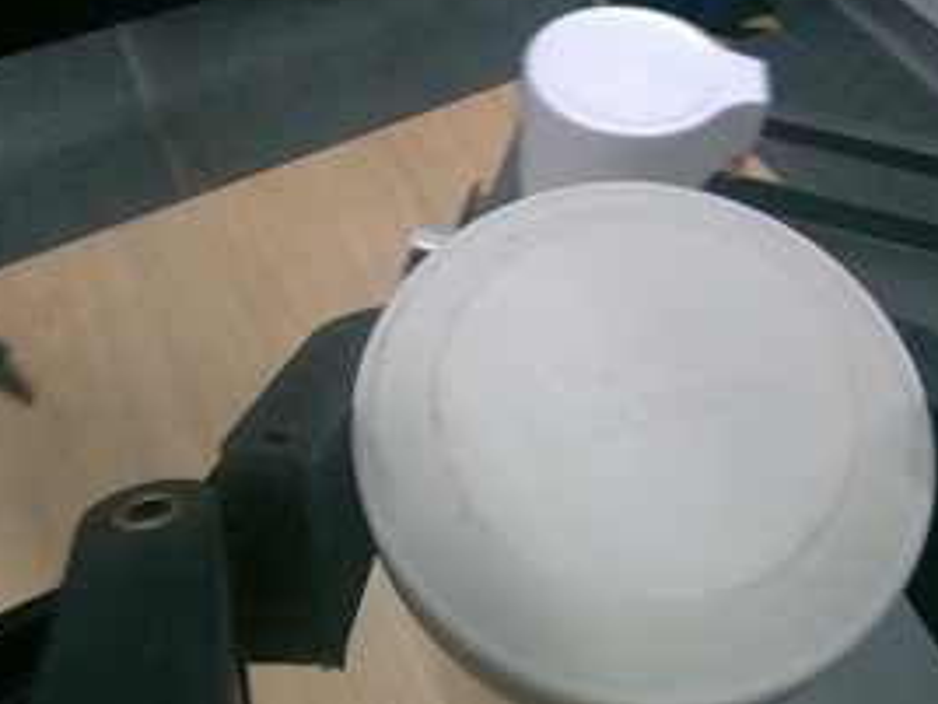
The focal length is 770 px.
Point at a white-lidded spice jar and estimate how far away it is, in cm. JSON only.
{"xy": [645, 446], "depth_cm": 7.5}
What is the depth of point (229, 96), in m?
1.50
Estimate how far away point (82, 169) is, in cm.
137.8
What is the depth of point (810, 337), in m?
0.08
